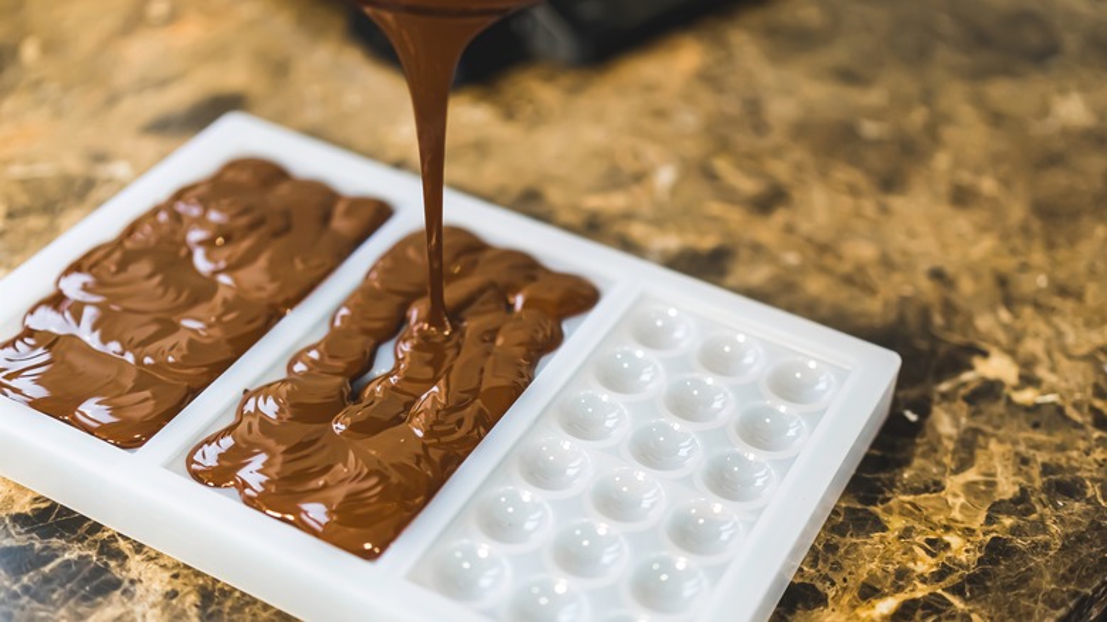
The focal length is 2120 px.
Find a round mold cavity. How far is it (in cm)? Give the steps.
Pixel: (470, 573)
Edges: (434, 570), (508, 575)
Apparent size = √((508 - 434)² + (575 - 570)²) = 74 px
Real size ≈ 2.0 cm
Distance = focal length · real size / apparent size = 2120 · 2.0 / 74 = 57.3 cm
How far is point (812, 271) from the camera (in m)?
0.698
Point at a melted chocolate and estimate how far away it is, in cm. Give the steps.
Pixel: (400, 408)
Edges: (250, 504), (545, 269)
Apparent size = √((545 - 250)² + (504 - 269)²) = 377 px
Real size ≈ 10.9 cm
Distance = focal length · real size / apparent size = 2120 · 10.9 / 377 = 61.3 cm
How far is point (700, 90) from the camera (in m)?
0.780
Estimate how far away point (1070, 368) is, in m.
0.662
